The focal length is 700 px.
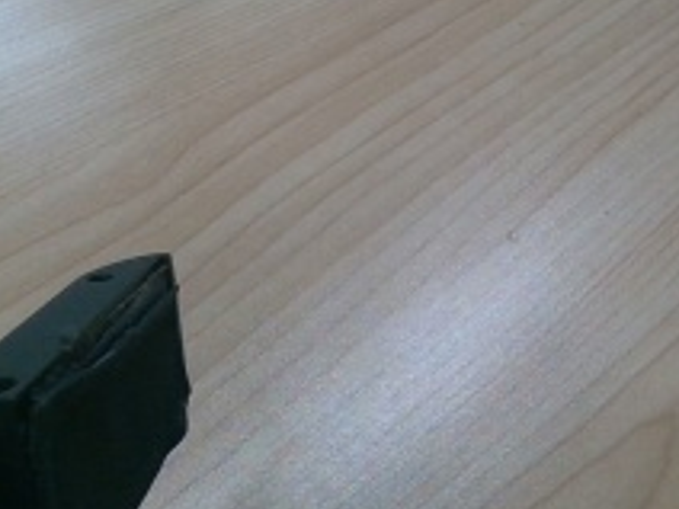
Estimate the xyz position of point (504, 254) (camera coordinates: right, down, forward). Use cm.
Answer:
(3.9, 0.0, 16.3)

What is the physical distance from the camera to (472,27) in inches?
8.43

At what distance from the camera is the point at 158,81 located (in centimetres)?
19.9

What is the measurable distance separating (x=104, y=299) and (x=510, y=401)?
8.6 cm

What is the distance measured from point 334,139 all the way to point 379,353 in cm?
6.4

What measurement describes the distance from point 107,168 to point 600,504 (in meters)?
0.138

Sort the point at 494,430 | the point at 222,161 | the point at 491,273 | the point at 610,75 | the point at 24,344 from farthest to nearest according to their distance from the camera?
the point at 610,75 → the point at 222,161 → the point at 491,273 → the point at 494,430 → the point at 24,344

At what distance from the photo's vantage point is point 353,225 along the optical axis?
169 millimetres

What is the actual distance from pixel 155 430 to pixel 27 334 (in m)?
0.022

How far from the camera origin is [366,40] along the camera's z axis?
0.210 m

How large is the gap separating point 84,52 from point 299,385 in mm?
121

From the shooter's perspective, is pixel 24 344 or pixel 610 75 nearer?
pixel 24 344

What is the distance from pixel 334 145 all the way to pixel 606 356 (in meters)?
0.087

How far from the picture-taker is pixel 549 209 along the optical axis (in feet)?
0.560

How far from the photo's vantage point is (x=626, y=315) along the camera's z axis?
152mm

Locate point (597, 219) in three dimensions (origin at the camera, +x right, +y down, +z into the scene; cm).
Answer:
(6.5, -0.9, 16.9)

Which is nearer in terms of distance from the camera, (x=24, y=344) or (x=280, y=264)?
(x=24, y=344)

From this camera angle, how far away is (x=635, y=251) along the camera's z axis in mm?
163

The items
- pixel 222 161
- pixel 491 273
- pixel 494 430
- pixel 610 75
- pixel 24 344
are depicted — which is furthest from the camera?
pixel 610 75

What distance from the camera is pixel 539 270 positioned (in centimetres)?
16.0

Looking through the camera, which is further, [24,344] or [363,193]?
[363,193]

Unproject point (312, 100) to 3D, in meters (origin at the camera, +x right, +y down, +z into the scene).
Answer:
(-0.007, -0.041, 0.194)

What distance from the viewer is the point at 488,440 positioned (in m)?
0.135
